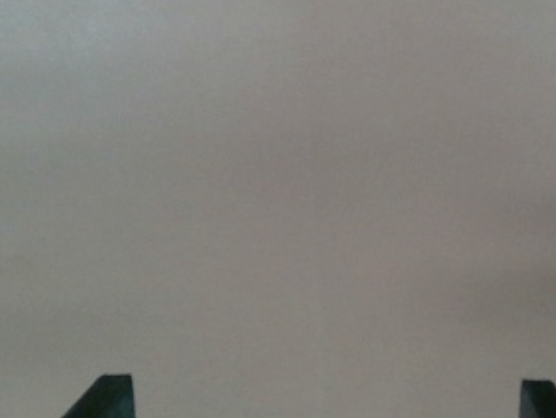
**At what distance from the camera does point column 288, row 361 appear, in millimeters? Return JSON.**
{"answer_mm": 627}

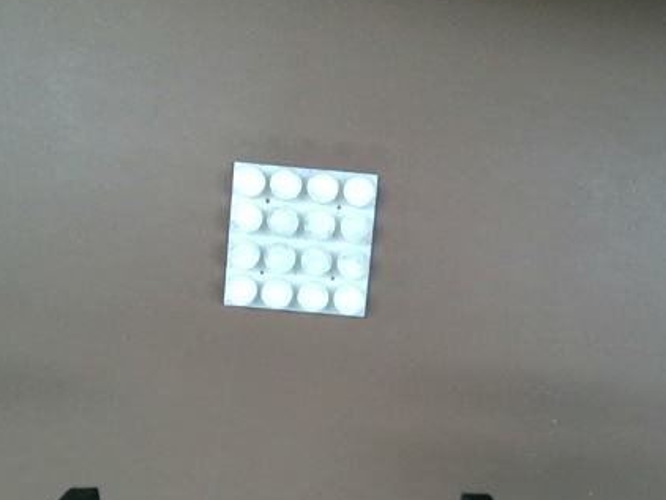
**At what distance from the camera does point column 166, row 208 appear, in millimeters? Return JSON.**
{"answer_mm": 546}

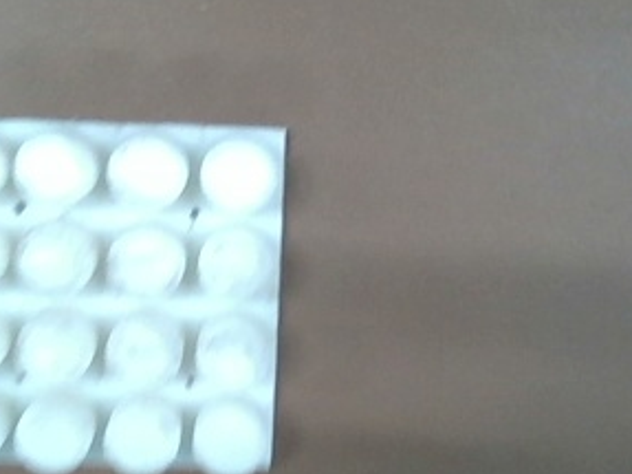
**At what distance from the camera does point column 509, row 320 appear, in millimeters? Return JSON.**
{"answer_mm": 328}

